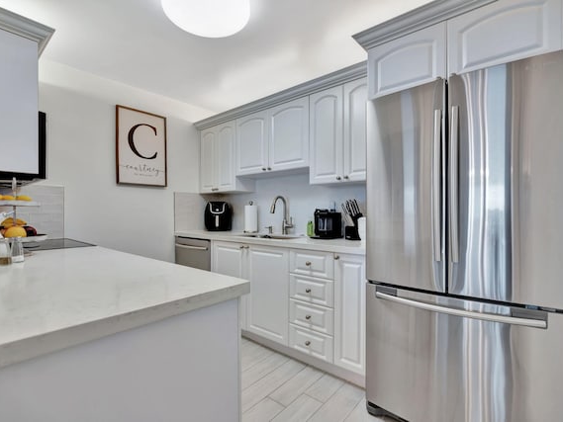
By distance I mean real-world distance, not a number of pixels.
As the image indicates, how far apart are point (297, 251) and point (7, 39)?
1849mm

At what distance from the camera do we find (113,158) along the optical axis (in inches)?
107

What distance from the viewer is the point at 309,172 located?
8.72 feet

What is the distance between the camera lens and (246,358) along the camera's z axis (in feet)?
7.34

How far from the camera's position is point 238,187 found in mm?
3092

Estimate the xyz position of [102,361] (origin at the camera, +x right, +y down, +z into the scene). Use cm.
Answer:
(-39, 32, 62)

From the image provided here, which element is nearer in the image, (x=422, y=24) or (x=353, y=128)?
(x=422, y=24)

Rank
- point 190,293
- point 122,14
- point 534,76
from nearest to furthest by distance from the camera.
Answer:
1. point 190,293
2. point 534,76
3. point 122,14

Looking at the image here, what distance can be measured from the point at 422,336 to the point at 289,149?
176 centimetres

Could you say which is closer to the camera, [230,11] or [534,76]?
[534,76]

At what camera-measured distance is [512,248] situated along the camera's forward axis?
3.99ft

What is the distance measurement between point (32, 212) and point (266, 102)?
215 centimetres

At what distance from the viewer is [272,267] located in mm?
2329

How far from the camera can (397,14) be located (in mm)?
1828

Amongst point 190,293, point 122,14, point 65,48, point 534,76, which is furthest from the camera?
point 65,48

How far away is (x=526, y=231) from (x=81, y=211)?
3045 mm

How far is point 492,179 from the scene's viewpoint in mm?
1256

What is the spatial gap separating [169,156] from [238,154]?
79 cm

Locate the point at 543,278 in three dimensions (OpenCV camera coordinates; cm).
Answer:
(102, 26, 117)

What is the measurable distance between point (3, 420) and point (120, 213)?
8.31 ft

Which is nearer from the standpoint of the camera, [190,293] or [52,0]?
[190,293]

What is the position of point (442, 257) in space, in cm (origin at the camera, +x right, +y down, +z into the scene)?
(74, 21, 136)

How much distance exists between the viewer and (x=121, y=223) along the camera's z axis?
9.11 feet
